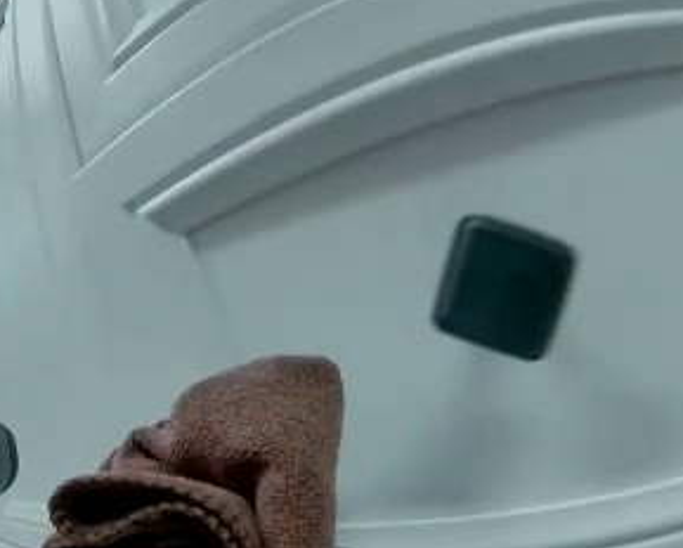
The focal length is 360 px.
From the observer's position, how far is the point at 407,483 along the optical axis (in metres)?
0.105

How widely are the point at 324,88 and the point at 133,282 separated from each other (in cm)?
9.8

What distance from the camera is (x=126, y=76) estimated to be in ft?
0.439

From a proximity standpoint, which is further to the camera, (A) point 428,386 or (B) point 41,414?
(B) point 41,414

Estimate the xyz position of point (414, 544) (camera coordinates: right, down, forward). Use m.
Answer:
(0.029, 0.092, 0.101)

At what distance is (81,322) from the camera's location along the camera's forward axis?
140mm

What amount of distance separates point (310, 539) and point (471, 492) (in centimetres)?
6.2

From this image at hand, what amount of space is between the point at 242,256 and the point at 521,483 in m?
0.118

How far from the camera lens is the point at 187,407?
82 mm

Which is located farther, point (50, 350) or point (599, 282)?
point (50, 350)

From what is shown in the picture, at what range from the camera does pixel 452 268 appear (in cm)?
8.7

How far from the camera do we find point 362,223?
0.110m

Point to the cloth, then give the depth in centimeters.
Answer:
(235, 511), 6.3 centimeters

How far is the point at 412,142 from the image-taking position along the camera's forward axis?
107 mm

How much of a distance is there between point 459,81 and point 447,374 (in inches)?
3.29

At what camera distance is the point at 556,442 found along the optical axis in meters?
0.094

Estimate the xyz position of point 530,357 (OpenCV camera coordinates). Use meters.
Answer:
(0.047, 0.018, 0.083)

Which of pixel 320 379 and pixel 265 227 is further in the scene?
pixel 265 227
